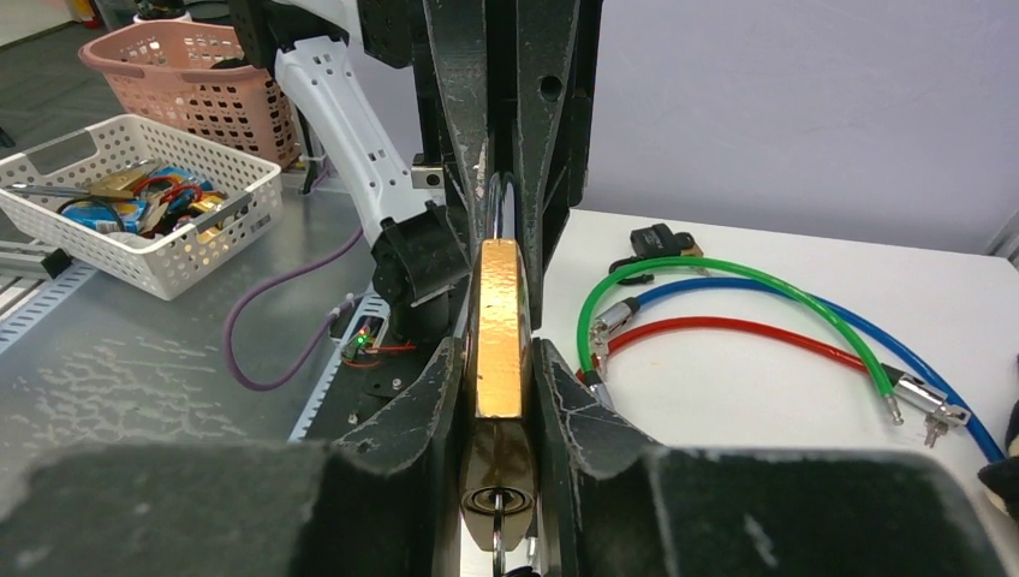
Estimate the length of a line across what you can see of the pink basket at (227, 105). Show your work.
Actual size ≈ 29.0 cm
Edges: (95, 41), (289, 108)
Apparent size = √((289 − 95)² + (108 − 41)²) = 205 px
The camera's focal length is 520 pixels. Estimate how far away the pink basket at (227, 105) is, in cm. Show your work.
Distance from the camera = focal length × actual size / apparent size = 520 × 29.0 / 205 = 73.6 cm
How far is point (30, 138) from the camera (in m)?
2.594
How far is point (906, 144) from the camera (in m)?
0.670
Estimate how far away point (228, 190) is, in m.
0.734
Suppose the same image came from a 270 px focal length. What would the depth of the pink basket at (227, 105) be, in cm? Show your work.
Distance from the camera = focal length × actual size / apparent size = 270 × 29.0 / 205 = 38.2 cm
